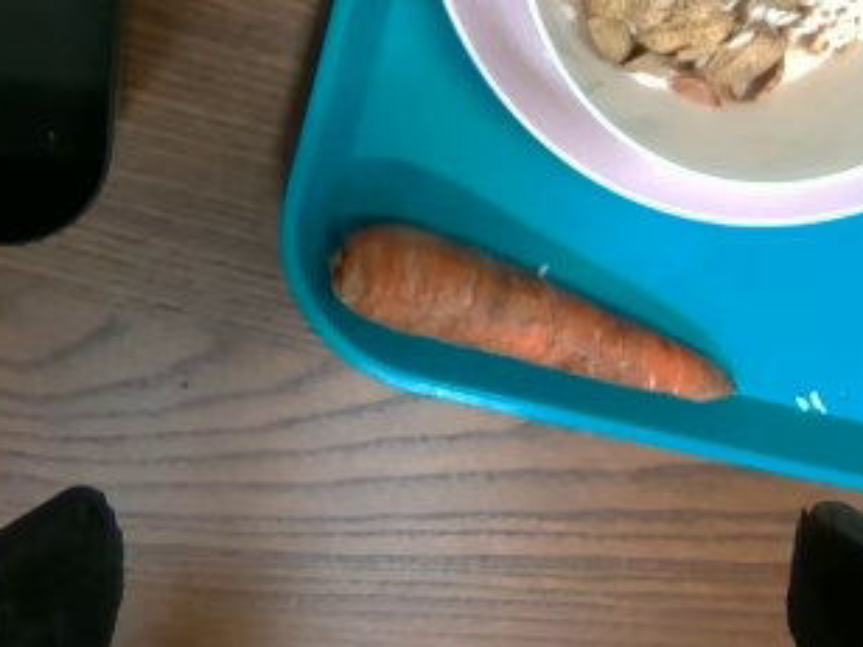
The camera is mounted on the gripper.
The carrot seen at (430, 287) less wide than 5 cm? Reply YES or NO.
YES
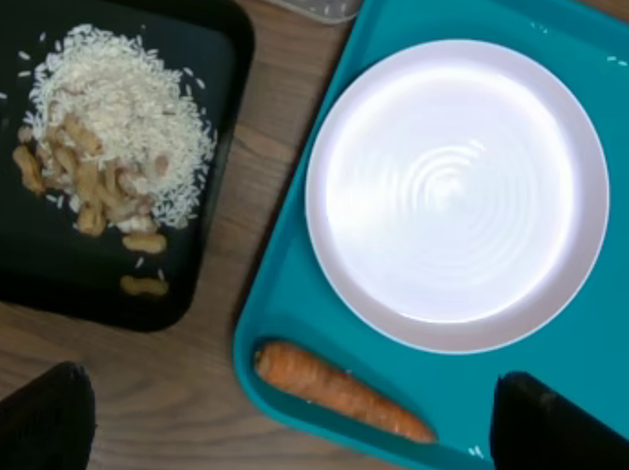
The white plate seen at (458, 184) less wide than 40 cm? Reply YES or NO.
YES
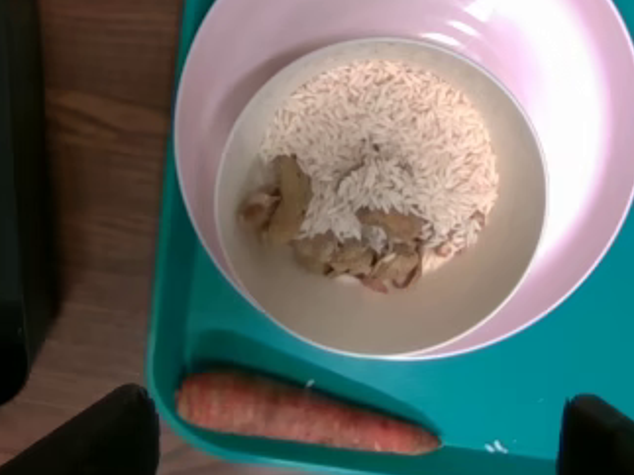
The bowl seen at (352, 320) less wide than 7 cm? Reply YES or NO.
NO
